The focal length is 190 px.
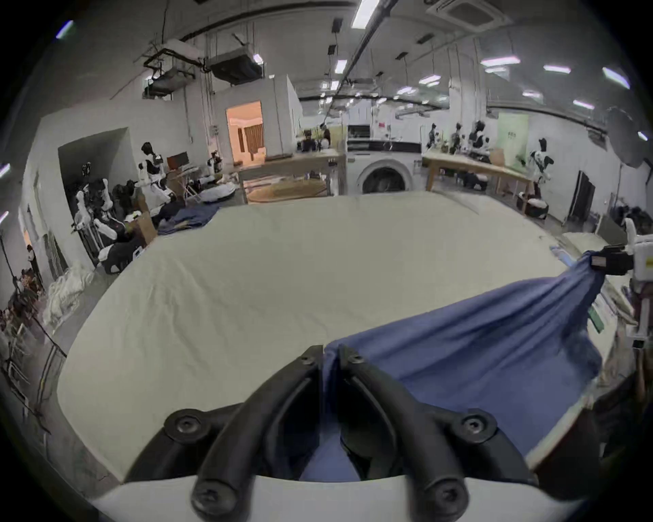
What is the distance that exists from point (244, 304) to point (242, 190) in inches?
59.19

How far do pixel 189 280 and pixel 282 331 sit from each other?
32.0 cm

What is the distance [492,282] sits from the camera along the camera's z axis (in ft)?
1.19

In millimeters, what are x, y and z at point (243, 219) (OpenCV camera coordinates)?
(-358, -180, 767)

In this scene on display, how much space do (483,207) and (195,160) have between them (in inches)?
250.51

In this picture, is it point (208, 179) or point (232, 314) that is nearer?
point (232, 314)

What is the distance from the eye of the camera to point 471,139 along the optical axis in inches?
110.64

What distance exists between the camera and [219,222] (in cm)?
75.6

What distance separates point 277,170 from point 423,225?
45.04 inches

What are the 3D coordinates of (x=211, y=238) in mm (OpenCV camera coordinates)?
(-426, -84, 632)

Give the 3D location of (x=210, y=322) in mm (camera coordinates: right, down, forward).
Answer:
(-230, 121, 328)

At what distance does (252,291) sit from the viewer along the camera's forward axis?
40.0cm

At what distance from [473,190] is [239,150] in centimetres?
654.4

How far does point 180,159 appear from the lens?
3.58 meters

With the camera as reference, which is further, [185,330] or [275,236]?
[275,236]

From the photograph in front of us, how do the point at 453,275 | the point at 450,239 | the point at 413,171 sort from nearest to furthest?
the point at 453,275 < the point at 450,239 < the point at 413,171

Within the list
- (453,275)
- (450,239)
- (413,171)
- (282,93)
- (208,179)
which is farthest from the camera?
(282,93)

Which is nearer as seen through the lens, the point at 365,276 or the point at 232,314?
the point at 232,314

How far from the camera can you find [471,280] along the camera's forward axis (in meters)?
0.38

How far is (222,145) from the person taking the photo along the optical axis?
15.712 feet

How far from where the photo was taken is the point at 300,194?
1491mm

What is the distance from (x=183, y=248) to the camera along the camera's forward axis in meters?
0.59

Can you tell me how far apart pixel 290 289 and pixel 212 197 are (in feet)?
11.81
